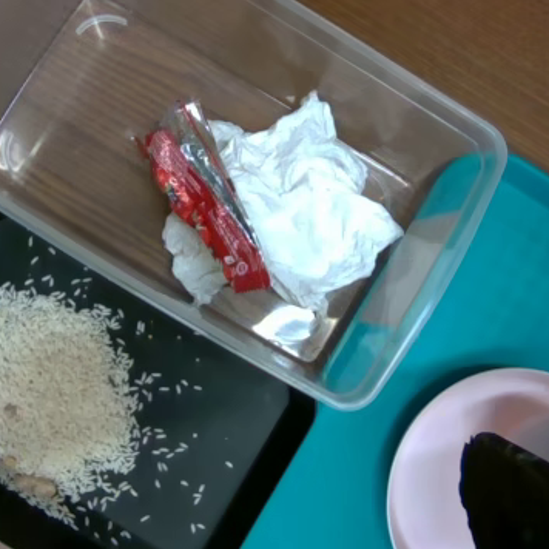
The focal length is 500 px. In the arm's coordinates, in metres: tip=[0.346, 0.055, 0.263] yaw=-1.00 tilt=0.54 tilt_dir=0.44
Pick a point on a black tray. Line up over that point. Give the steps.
Black tray: pixel (249, 415)
Spot straight below the gripper: (196, 351)
Offset right in the image ≈ 0.038 m
Offset up in the image ≈ -0.046 m
Image right, in the arm's axes = (cos(yaw), sin(yaw)) = (cos(-1.00), sin(-1.00)) = (0.540, -0.841)
Image up, in the arm's axes = (-sin(yaw), cos(yaw)) = (0.841, 0.540)
Move = offset right × image right + offset up × image up = 0.038 × (0.540, -0.841) + (-0.046) × (0.841, 0.540) = (-0.018, -0.057) m
Target = tip + move = (0.346, 0.055) + (-0.018, -0.057) = (0.328, -0.002) m
Length of the move = √((-0.018)² + (-0.057)²) = 0.060 m
Lined up before the move (within 0.02 m)? 0.060 ≥ 0.02, so no
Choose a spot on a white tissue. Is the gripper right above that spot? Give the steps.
White tissue: pixel (324, 229)
Spot straight below the gripper: (196, 351)
Offset right in the image ≈ 0.087 m
Offset up in the image ≈ 0.087 m
Image right, in the arm's axes = (cos(yaw), sin(yaw)) = (cos(-1.00), sin(-1.00)) = (0.540, -0.841)
Image up, in the arm's axes = (-sin(yaw), cos(yaw)) = (0.841, 0.540)
Move = offset right × image right + offset up × image up = 0.087 × (0.540, -0.841) + 0.087 × (0.841, 0.540) = (0.120, -0.026) m
Target = tip + move = (0.346, 0.055) + (0.120, -0.026) = (0.466, 0.029) m
Length of the move = √(0.120² + (-0.026)²) = 0.123 m
Lined up (within 0.02 m)? 0.123 ≥ 0.02, so no
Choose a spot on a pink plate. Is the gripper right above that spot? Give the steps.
Pink plate: pixel (498, 398)
Spot straight below the gripper: (196, 351)
Offset right in the image ≈ 0.221 m
Offset up in the image ≈ -0.032 m
Image right, in the arm's axes = (cos(yaw), sin(yaw)) = (cos(-1.00), sin(-1.00)) = (0.540, -0.841)
Image up, in the arm's axes = (-sin(yaw), cos(yaw)) = (0.841, 0.540)
Move = offset right × image right + offset up × image up = 0.221 × (0.540, -0.841) + (-0.032) × (0.841, 0.540) = (0.092, -0.203) m
Target = tip + move = (0.346, 0.055) + (0.092, -0.203) = (0.438, -0.148) m
Length of the move = √(0.092² + (-0.203)²) = 0.223 m
Lined up (within 0.02 m)? 0.223 ≥ 0.02, so no
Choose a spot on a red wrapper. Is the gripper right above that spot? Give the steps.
Red wrapper: pixel (178, 145)
Spot straight below the gripper: (196, 351)
Offset right in the image ≈ -0.015 m
Offset up in the image ≈ 0.134 m
Image right, in the arm's axes = (cos(yaw), sin(yaw)) = (cos(-1.00), sin(-1.00)) = (0.540, -0.841)
Image up, in the arm's axes = (-sin(yaw), cos(yaw)) = (0.841, 0.540)
Move = offset right × image right + offset up × image up = -0.015 × (0.540, -0.841) + 0.134 × (0.841, 0.540) = (0.105, 0.085) m
Target = tip + move = (0.346, 0.055) + (0.105, 0.085) = (0.451, 0.140) m
Length of the move = √(0.105² + 0.085²) = 0.135 m
Lined up (within 0.02 m)? 0.135 ≥ 0.02, so no
